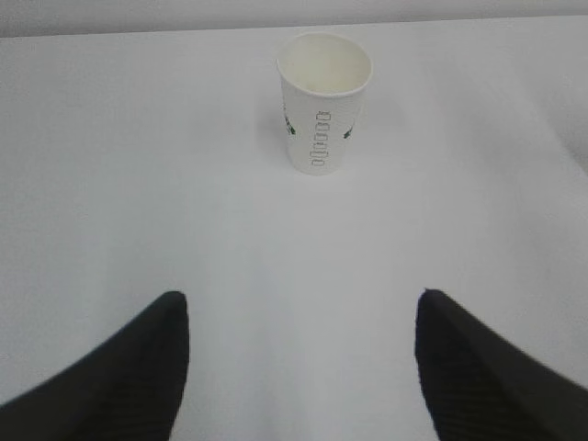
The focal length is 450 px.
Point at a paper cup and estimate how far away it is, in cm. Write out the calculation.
Pixel: (325, 71)
Edges: (294, 165), (334, 34)
Span in the image = sqrt((334 - 294)**2 + (165 - 34)**2) = 137 px
Real span ~ 13.1 cm
Depth = focal length * real span / span in the image = 450 * 13.1 / 137 = 43.0 cm
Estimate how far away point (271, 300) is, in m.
0.381
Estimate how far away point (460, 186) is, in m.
0.465
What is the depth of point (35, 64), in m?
0.567
